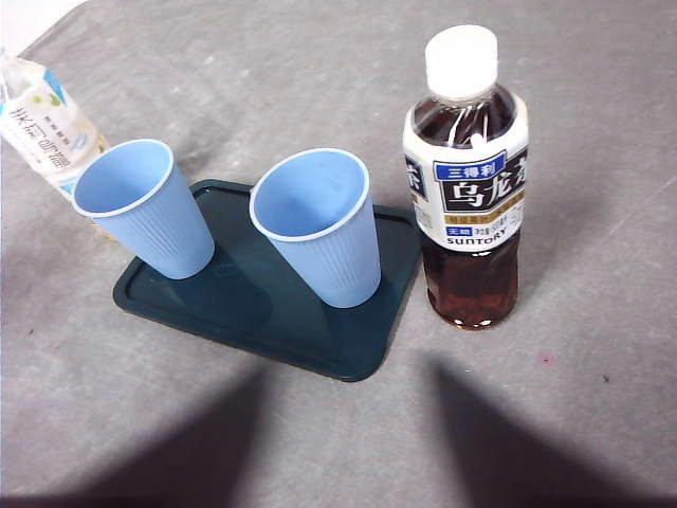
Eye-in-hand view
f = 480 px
Between point <609, 401> and the dark bottle @ <465, 201>, the more distant from the lens is point <609, 401>.
The real-world distance between point <198, 280> and the dark bottle @ <465, 201> is approximately 10.6 inches.
Point <172, 65> sits 26.0 inches from the camera.
The nearer to the camera, of point <198, 280> and point <15, 79>, is point <15, 79>.
The 3D distance between point <172, 65> and point <609, 401> comes to 25.4 inches.
From the look of it, point <391, 285> is 15.0 inches from the camera.
The straight-line distance between point <87, 163> and point <395, 283> is 10.8 inches.
Seen from the camera, point <87, 163> lies at a depth of 15.7 inches.
